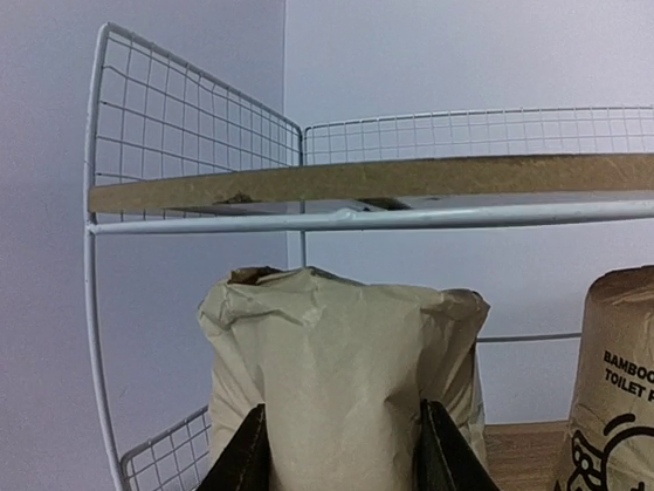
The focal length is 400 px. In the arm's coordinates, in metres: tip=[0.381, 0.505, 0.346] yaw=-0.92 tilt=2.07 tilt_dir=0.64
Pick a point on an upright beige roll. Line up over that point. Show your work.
Upright beige roll: at (344, 349)
Going straight down, the gripper lands at: (343, 426)
Error right in the picture ≈ 0.002 m
Error up in the picture ≈ -0.015 m (measured parallel to the ground, though from here the point appears above the landing spot)
Picture right, in the arm's axes = (cos(yaw), sin(yaw)) = (cos(-0.92), sin(-0.92)) = (0.606, -0.796)
Picture up, in the arm's axes = (-sin(yaw), cos(yaw)) = (0.796, 0.606)
Move = error right × picture right + error up × picture up = 0.002 × (0.606, -0.796) + (-0.015) × (0.796, 0.606) = (-0.011, -0.011) m
Goal = tip + move = (0.381, 0.505) + (-0.011, -0.011) = (0.370, 0.494) m
Length of the move = √((-0.011)² + (-0.011)²) = 0.016 m
Lined up already (within 0.02 m)? 0.016 < 0.02, so yes
